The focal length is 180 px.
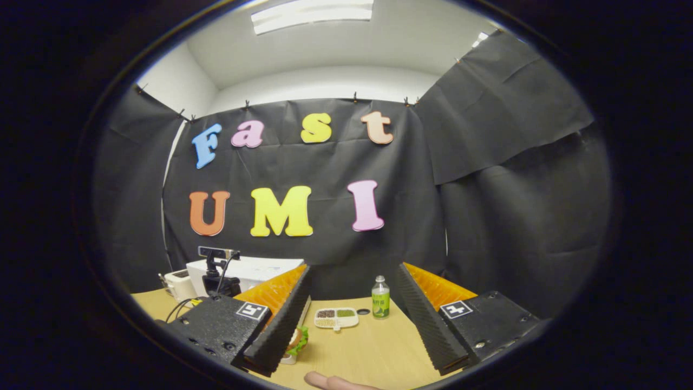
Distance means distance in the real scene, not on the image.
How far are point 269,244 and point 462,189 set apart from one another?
3.435 feet

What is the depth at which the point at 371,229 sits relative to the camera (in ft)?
2.863

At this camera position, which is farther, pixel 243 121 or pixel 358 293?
pixel 243 121

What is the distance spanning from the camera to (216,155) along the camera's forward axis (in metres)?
0.834

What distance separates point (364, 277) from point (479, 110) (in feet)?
3.689

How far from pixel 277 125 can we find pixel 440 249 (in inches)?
52.21

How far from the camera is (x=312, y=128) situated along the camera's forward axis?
98.6 centimetres

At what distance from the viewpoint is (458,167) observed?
2.443 ft

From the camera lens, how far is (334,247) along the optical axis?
840 millimetres

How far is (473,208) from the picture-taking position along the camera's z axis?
661mm

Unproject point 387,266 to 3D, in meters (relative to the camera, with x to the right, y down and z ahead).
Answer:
(0.206, 0.407, 0.836)

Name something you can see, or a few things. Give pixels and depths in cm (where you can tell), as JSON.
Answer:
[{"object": "sandwich", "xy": [296, 341]}, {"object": "microwave", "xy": [255, 268], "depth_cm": 51.8}, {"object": "dish", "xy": [335, 317], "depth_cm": 51.0}]

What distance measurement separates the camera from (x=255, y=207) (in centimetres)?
86.6

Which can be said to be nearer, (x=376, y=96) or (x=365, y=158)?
(x=365, y=158)

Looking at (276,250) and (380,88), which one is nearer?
(276,250)

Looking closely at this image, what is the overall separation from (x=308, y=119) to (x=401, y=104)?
71.8cm

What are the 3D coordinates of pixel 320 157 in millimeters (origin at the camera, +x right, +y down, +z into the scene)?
(-159, -264, 951)

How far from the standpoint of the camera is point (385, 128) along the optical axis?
3.359 ft
